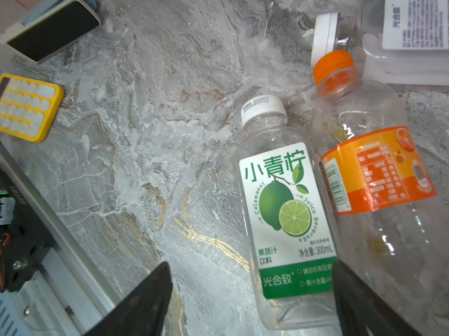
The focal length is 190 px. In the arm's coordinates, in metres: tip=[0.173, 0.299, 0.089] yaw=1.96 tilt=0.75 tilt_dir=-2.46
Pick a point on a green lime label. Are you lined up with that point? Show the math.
Green lime label: at (286, 218)
Where the gripper would land if it went straight down: (263, 255)
Error right in the picture ≈ 0.017 m
Error up in the picture ≈ 0.023 m
Picture right, in the arm's axes = (cos(yaw), sin(yaw)) = (cos(1.96), sin(1.96)) = (-0.379, 0.925)
Picture up, in the arm's axes = (-sin(yaw), cos(yaw)) = (-0.925, -0.379)
Move = error right × picture right + error up × picture up = 0.017 × (-0.379, 0.925) + 0.023 × (-0.925, -0.379) = (-0.028, 0.007) m
Goal = tip + move = (0.173, 0.299) + (-0.028, 0.007) = (0.145, 0.306) m
Distance to move = √((-0.028)² + 0.007²) = 0.029 m
Lined up (within 0.02 m)? 0.029 ≥ 0.02, so no
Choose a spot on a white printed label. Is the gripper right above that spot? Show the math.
White printed label: at (431, 43)
Where the gripper would land if it went straight down: (263, 255)
Error right in the picture ≈ 0.124 m
Error up in the picture ≈ 0.134 m
Picture right, in the arm's axes = (cos(yaw), sin(yaw)) = (cos(1.96), sin(1.96)) = (-0.379, 0.925)
Picture up, in the arm's axes = (-sin(yaw), cos(yaw)) = (-0.925, -0.379)
Move = error right × picture right + error up × picture up = 0.124 × (-0.379, 0.925) + 0.134 × (-0.925, -0.379) = (-0.171, 0.064) m
Goal = tip + move = (0.173, 0.299) + (-0.171, 0.064) = (0.002, 0.363) m
Distance to move = √((-0.171)² + 0.064²) = 0.183 m
Lined up (within 0.02 m)? 0.183 ≥ 0.02, so no
